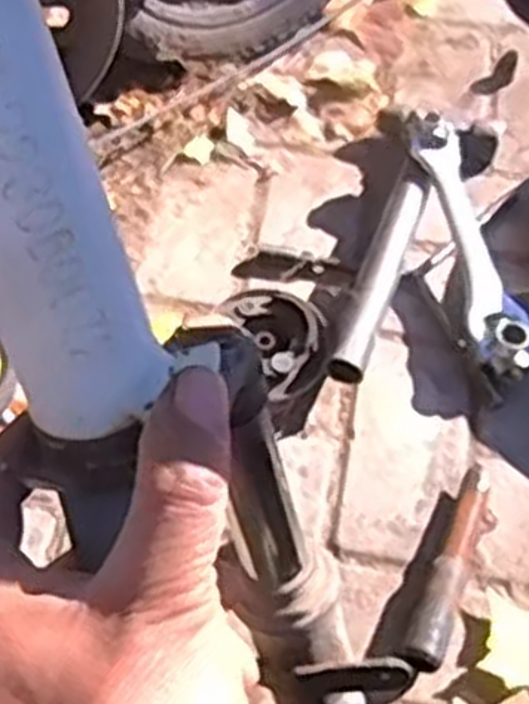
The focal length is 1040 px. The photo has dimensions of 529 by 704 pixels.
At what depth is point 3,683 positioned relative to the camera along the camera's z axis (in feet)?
0.76

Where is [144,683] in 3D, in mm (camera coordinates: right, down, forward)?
(-26, 71, 221)

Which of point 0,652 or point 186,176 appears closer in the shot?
point 0,652

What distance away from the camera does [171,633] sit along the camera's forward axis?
0.23 meters

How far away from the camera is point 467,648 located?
74.3cm

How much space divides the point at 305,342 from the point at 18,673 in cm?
61.1

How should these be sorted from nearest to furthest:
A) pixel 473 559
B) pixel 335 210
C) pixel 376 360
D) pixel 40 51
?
pixel 40 51 < pixel 473 559 < pixel 376 360 < pixel 335 210

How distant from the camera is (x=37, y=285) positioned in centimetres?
23.4

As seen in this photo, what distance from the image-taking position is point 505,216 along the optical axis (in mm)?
937

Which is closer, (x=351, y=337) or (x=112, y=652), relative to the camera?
(x=112, y=652)

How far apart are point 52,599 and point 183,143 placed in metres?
0.79

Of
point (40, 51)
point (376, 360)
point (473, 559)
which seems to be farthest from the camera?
point (376, 360)

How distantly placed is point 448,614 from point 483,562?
7.1 centimetres

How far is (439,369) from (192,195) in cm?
27.9

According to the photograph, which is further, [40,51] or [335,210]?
[335,210]

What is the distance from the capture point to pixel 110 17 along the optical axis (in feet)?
2.88

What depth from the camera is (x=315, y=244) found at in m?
0.93

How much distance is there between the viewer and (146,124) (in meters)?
1.00

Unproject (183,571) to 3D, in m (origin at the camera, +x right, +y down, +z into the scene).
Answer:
(-0.019, 0.050, 0.236)

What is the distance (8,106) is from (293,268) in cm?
69.4

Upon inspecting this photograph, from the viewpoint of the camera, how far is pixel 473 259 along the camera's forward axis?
2.907 ft

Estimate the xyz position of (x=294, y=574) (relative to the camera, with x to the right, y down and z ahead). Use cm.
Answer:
(1.1, 8.6, 40.9)

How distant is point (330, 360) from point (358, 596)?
186mm
